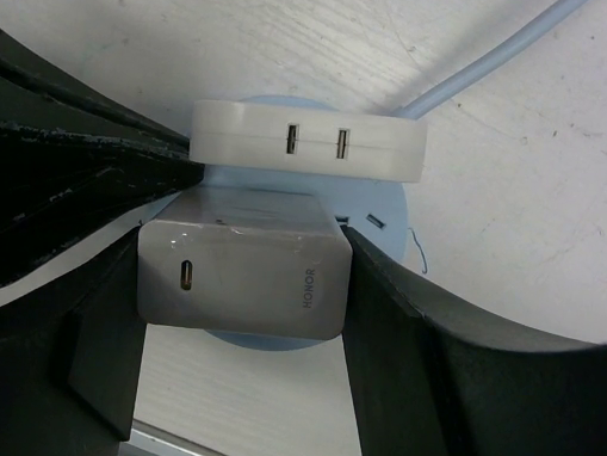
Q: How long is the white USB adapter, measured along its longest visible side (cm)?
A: Best guess, 6.1 centimetres.
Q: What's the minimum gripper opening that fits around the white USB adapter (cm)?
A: Maybe 1.5 centimetres.
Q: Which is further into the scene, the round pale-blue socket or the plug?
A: The round pale-blue socket is more distant.
